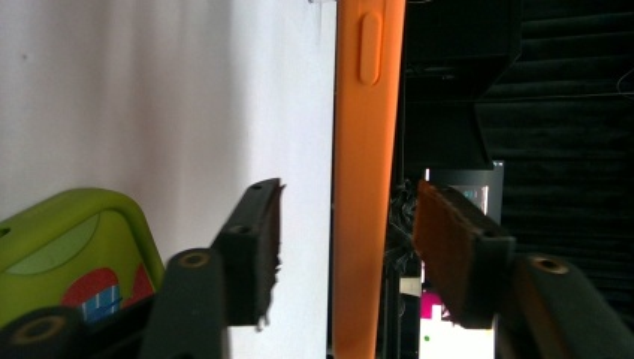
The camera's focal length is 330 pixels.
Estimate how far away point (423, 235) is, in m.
0.097
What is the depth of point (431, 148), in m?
1.210
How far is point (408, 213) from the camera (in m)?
1.004
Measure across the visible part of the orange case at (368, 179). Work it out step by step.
Actual span ≈ 1.6 cm
Opposite edges: (334, 178), (389, 180)
Apparent span = sqrt((389 - 334)^2 + (180 - 178)^2) = 55 px
